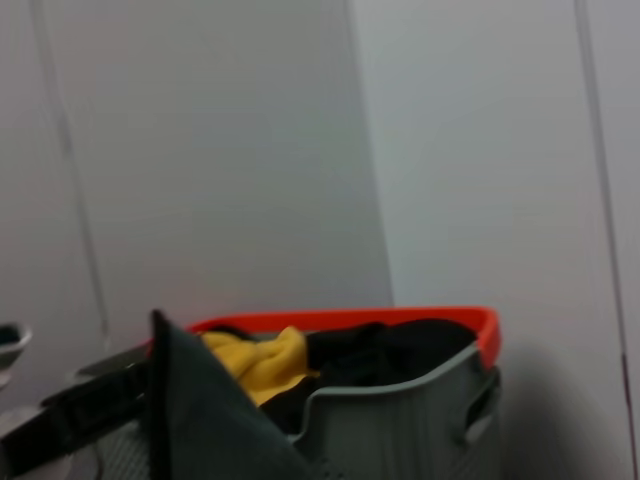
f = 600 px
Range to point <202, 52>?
Looks like 73.6 centimeters.
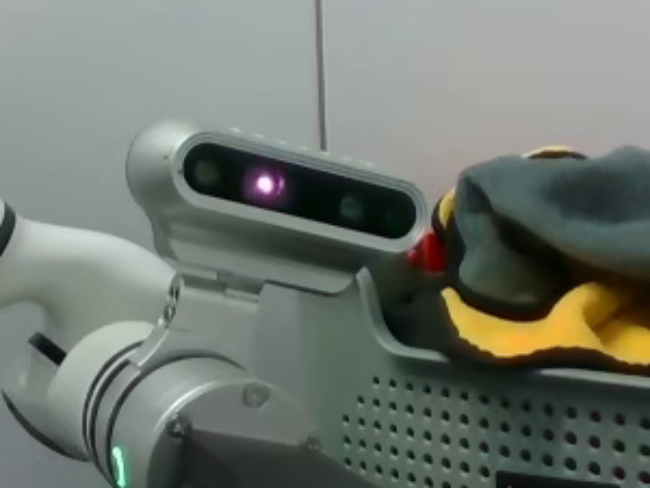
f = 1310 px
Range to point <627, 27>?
Looks like 79.8 centimeters.
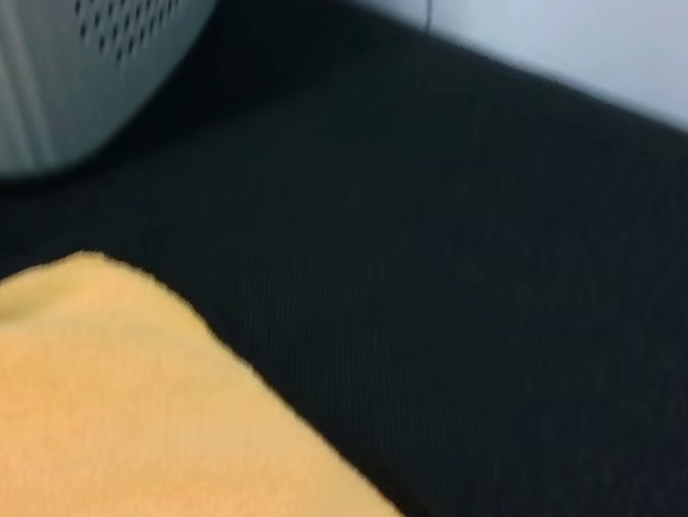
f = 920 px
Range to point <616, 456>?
Looks like 28.6 centimeters.
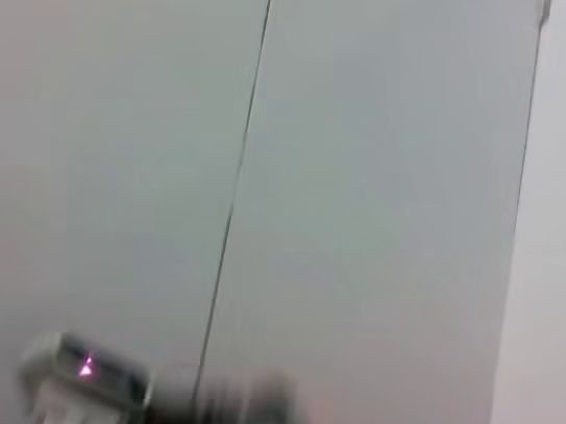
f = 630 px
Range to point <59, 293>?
Looks like 70.7 centimeters.
